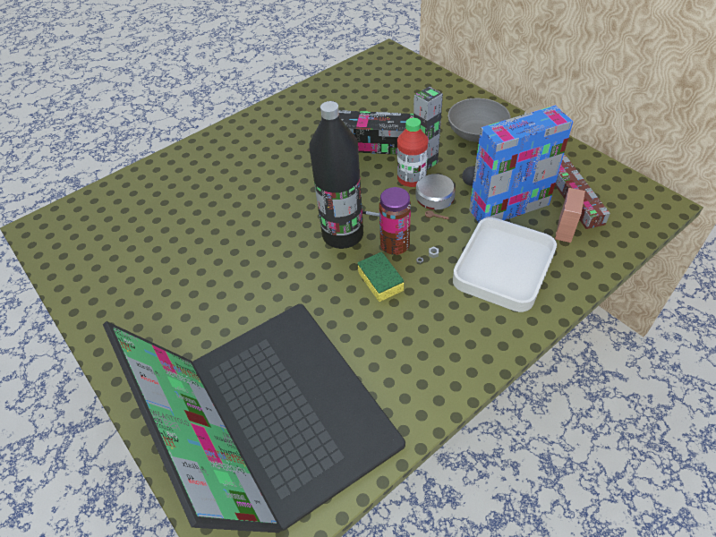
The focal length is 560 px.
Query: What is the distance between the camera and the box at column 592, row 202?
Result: 1.154 m.
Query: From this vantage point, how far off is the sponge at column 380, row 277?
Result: 1.062 m.
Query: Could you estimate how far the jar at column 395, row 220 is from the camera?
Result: 1.055 m.
